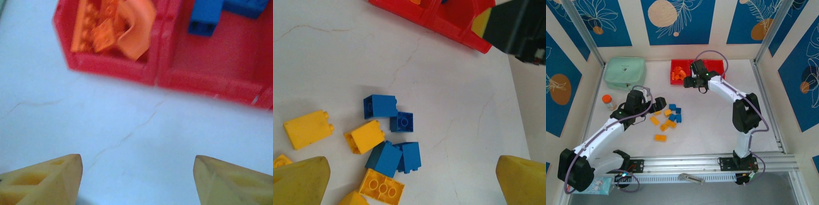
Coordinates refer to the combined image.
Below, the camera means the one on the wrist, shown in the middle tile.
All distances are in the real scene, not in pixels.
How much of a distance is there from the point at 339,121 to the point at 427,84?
0.190 meters

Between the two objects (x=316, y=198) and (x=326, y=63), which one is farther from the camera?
(x=326, y=63)

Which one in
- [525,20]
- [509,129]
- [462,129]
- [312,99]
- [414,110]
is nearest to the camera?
[525,20]

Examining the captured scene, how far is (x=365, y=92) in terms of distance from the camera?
0.262 metres

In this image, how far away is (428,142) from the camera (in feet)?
1.052

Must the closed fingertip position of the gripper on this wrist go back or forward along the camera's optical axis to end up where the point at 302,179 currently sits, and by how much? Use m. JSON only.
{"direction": "back", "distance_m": 0.020}

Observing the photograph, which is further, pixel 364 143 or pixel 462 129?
pixel 462 129

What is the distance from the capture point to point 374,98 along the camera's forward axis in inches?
9.22

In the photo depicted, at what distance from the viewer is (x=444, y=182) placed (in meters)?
0.325

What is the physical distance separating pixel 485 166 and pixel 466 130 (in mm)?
111

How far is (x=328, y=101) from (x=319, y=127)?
5.0 cm

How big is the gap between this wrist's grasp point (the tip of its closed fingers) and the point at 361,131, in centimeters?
13.6

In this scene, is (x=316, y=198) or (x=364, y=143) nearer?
(x=316, y=198)

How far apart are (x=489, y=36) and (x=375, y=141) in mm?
194

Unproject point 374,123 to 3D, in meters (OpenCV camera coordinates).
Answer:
(-0.048, 0.029, 0.226)

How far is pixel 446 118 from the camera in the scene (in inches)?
14.34

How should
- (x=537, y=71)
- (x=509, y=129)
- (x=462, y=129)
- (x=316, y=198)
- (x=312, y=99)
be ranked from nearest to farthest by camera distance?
(x=316, y=198) → (x=312, y=99) → (x=462, y=129) → (x=509, y=129) → (x=537, y=71)

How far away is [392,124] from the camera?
268 millimetres

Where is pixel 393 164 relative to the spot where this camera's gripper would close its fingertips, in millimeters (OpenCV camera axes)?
(-25, 52, 139)

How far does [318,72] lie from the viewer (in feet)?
0.739

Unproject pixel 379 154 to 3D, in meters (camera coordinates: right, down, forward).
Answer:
(-0.040, 0.070, 0.226)

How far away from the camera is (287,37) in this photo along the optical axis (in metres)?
0.211

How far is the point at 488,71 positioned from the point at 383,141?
1.443ft

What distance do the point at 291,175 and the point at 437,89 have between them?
321mm

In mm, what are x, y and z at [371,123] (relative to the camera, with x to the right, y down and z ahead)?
(-51, 29, 224)

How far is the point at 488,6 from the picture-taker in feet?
1.559

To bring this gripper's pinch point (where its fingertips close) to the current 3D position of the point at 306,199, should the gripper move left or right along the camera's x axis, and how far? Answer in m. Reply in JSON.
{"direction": "left", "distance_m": 0.049}
